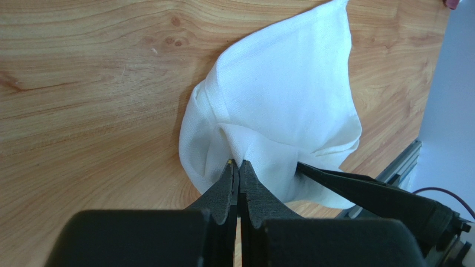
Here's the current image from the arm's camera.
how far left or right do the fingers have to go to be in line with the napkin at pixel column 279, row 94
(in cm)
Right 3.3 cm
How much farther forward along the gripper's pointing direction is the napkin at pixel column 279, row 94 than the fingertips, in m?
0.077 m
